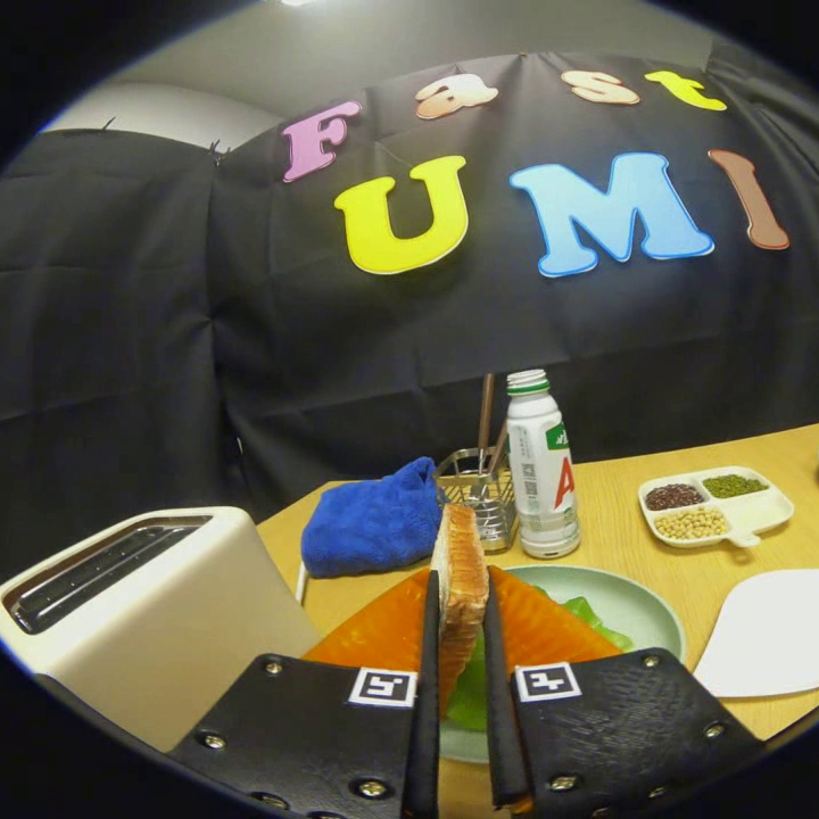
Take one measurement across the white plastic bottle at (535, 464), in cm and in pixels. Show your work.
Real size ≈ 5.7 cm
Edge pixels: (511, 467), (572, 460)
Apparent size = √((572 − 511)² + (467 − 460)²) = 61 px
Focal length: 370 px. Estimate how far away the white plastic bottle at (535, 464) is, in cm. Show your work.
Depth = focal length × real size / apparent size = 370 × 5.7 / 61 = 34.6 cm
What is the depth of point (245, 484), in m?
0.94
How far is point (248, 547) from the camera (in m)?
0.16
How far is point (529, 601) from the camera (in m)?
0.11
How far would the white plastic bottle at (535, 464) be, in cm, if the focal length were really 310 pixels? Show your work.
Depth = focal length × real size / apparent size = 310 × 5.7 / 61 = 29.0 cm
